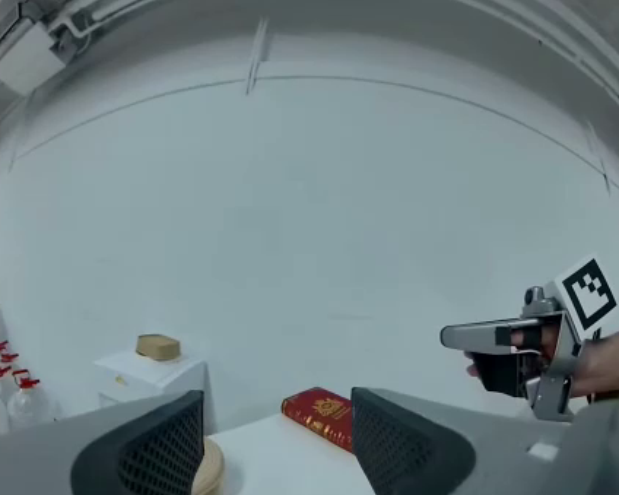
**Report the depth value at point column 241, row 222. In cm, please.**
84.2 cm

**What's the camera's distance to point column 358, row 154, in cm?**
90.0 cm

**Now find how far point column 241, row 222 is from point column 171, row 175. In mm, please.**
435 mm

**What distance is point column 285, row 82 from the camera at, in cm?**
98.3 cm

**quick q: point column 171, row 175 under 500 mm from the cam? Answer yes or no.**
no

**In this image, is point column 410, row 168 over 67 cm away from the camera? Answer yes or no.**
yes

